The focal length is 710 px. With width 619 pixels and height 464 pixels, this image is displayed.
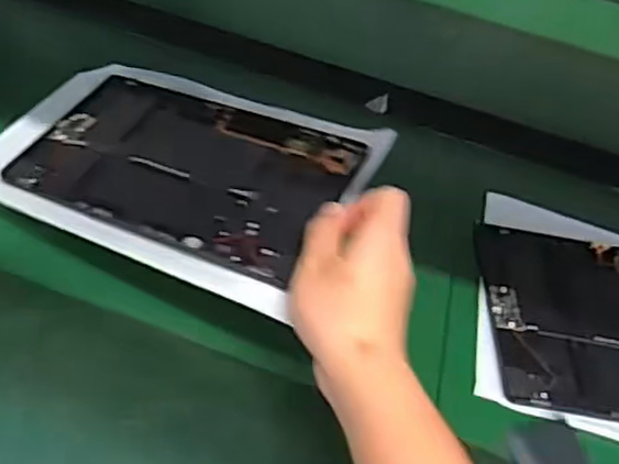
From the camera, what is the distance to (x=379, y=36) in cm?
111.8

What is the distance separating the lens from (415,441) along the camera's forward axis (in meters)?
0.36

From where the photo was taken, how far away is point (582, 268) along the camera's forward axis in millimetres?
637

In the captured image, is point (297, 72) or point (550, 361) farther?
point (297, 72)

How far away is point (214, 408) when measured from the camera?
462 millimetres

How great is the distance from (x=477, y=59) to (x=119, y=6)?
0.60 metres

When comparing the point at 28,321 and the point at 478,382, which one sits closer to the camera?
the point at 28,321

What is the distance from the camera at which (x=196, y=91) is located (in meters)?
0.60

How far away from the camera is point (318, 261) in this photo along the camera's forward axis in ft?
1.45

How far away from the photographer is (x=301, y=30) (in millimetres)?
1110

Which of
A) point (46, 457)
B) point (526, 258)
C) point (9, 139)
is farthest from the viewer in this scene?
point (526, 258)

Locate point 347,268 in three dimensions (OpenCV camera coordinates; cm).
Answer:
(2.1, 2.1, 43.2)

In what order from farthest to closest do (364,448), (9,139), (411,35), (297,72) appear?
(411,35) > (297,72) > (9,139) > (364,448)

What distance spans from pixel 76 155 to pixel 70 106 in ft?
0.20

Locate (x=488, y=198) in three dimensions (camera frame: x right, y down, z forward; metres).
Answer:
(0.154, -0.032, 0.665)

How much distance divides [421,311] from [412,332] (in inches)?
0.85

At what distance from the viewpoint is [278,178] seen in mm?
529

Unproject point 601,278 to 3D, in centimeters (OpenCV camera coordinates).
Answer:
(23.5, 3.6, 64.0)

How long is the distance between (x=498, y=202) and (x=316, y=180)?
0.675 ft

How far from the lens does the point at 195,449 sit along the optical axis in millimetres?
453

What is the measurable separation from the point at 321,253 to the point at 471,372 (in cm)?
16.9

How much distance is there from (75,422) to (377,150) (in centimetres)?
29.2

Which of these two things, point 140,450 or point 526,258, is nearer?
point 140,450
